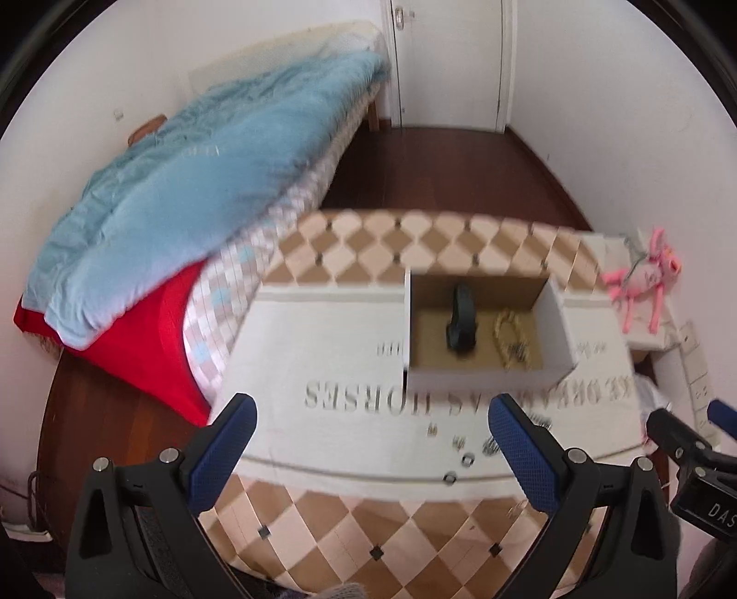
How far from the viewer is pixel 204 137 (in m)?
0.771

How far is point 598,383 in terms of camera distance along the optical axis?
271mm

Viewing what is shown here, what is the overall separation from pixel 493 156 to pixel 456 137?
377mm

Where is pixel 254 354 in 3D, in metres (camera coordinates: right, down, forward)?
(-0.153, 0.055, 0.349)

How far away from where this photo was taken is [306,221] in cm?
49.6

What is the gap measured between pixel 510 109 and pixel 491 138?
0.361m

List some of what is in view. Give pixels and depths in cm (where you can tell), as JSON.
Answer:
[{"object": "open white cardboard box", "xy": [484, 376], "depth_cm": 24.5}, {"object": "blue quilt", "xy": [184, 184], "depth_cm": 34.6}, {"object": "white lettered cloth", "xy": [322, 368], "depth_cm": 32.9}, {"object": "beige beaded bracelet", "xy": [509, 336]}]

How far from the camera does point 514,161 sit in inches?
57.95

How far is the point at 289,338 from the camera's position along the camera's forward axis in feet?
1.172

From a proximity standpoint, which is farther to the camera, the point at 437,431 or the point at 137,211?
the point at 137,211

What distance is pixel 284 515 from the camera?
9.10 inches

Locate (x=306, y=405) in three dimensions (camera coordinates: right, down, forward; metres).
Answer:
(-0.072, 0.105, 0.304)

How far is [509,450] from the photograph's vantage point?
0.085 meters

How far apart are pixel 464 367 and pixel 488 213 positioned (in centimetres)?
109.3

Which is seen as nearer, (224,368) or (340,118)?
(224,368)

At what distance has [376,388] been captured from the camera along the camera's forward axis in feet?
1.015

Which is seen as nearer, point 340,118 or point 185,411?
point 185,411

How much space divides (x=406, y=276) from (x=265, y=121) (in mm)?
480
